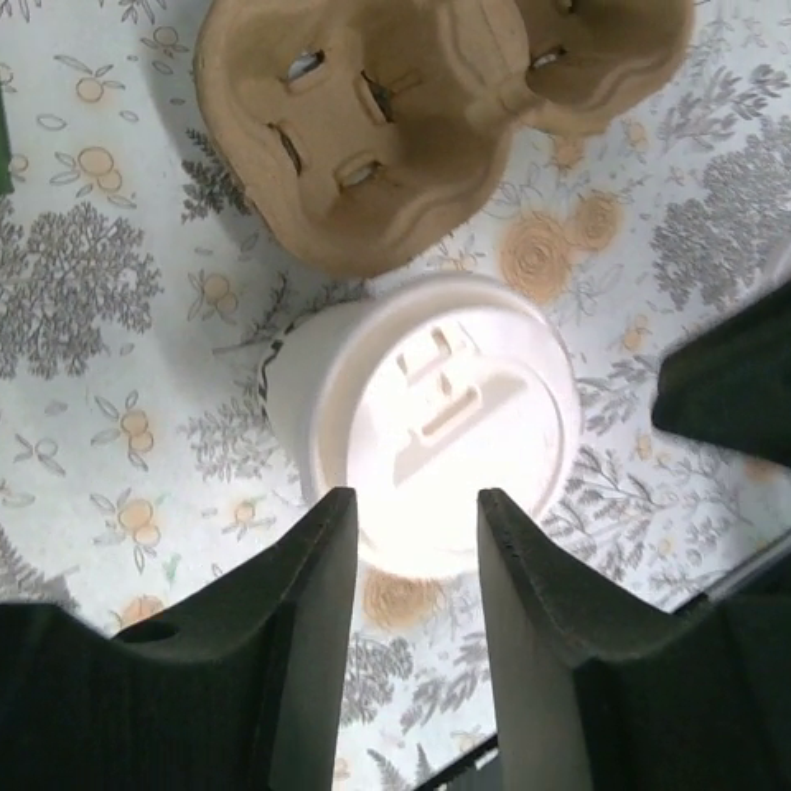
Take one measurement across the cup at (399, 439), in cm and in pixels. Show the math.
Physical size ≈ 8.5 cm
Edge pixels: (301, 480), (570, 368)
Apparent size = √((570 − 301)² + (480 − 368)²) = 291 px
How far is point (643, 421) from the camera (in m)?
0.399
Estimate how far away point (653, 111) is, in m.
0.367
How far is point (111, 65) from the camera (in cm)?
24.9
